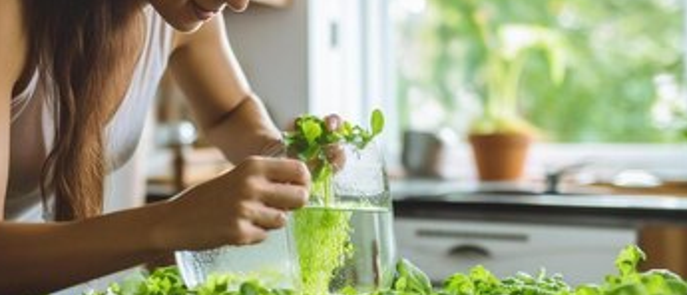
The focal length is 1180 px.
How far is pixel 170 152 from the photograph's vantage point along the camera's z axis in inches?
137

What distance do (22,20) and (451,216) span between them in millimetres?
1765

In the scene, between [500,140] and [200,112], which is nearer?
[200,112]

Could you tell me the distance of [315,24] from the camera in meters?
3.61

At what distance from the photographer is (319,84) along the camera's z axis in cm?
362

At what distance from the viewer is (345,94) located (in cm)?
377

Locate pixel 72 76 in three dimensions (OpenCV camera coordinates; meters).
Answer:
(-0.28, -0.07, 1.20)

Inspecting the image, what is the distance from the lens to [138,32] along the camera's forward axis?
4.33 ft

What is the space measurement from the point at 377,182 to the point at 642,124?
256cm

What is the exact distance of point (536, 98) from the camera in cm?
364

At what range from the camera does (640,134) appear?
11.4 feet

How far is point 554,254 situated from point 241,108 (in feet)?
4.00

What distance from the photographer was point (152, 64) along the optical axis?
143 centimetres

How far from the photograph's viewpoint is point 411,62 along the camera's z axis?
382 centimetres

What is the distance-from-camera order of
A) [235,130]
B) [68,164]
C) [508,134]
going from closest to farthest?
[68,164] < [235,130] < [508,134]

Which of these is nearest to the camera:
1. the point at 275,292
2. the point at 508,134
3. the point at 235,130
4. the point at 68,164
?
the point at 275,292

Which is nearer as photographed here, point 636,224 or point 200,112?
point 200,112

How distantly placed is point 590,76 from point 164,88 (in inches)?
51.1

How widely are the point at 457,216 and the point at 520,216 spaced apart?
165 mm

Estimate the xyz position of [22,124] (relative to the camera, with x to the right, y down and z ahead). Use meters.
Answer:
(-0.34, -0.02, 1.26)

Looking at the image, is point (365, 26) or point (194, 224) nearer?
point (194, 224)

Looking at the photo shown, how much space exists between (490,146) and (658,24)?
60 cm

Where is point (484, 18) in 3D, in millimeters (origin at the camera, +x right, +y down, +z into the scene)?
(441, -400, 3686)
